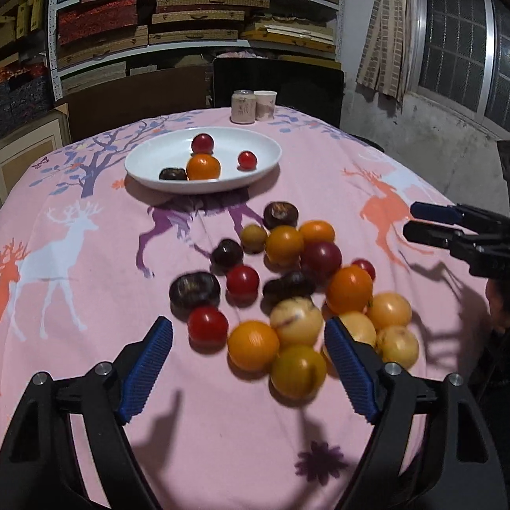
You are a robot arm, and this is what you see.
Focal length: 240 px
Q: Assuming identical actual sizes, which would cover fewer pixels: the orange fruit at (x=254, y=345) or the paper cup at (x=265, y=104)?
A: the paper cup
Q: With view-space z negative in front of the camera, would the drink can at (x=244, y=106) or the orange fruit at (x=254, y=345) have a z of greater magnitude? Answer the drink can at (x=244, y=106) or the orange fruit at (x=254, y=345).
A: the drink can
Q: Cropping away the upper part of the picture bit by bit, which of the orange fruit at (x=254, y=345) or the paper cup at (x=265, y=104) is the last to remain?
A: the orange fruit
